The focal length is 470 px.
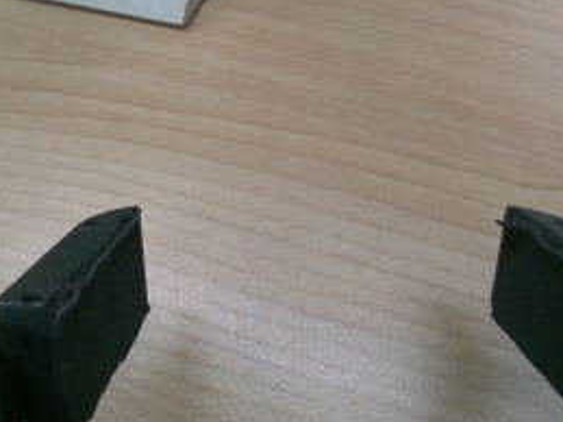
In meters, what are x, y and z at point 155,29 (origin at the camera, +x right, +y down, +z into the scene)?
(-0.046, -0.066, 0.171)

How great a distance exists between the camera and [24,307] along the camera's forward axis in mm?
61

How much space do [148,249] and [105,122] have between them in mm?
49

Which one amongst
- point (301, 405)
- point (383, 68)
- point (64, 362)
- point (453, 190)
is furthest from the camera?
point (383, 68)

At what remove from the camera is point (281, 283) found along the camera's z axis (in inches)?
4.77

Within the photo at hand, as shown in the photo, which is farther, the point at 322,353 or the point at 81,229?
the point at 322,353

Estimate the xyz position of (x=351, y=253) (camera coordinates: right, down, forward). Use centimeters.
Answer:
(1.8, 1.1, 12.5)

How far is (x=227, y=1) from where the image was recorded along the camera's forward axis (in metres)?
0.177

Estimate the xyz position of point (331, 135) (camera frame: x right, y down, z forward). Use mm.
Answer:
(15, -23, 144)

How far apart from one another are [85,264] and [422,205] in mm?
92

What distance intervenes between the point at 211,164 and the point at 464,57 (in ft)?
0.305

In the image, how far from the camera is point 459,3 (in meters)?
0.173

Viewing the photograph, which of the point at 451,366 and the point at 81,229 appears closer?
the point at 81,229

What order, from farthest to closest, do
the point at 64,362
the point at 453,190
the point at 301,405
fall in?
1. the point at 453,190
2. the point at 301,405
3. the point at 64,362

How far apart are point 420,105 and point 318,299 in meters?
0.072

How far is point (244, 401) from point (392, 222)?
2.35 inches

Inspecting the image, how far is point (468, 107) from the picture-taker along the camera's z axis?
0.148 meters

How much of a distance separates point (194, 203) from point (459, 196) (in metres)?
0.075

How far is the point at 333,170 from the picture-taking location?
138 mm

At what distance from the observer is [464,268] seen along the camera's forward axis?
12.2 cm

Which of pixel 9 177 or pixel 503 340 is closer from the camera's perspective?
pixel 503 340

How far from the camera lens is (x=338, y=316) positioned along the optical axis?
11.7cm

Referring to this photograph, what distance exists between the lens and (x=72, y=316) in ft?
0.214
